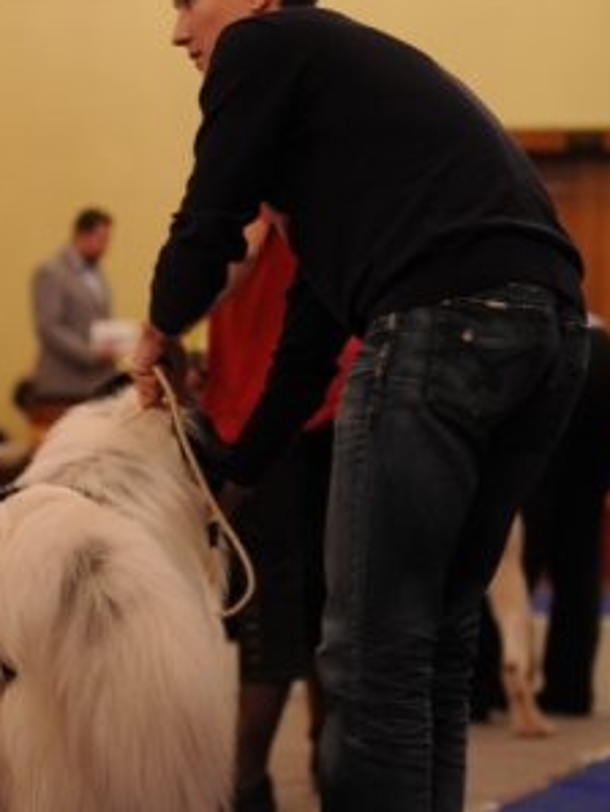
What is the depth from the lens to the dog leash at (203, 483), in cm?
394.6
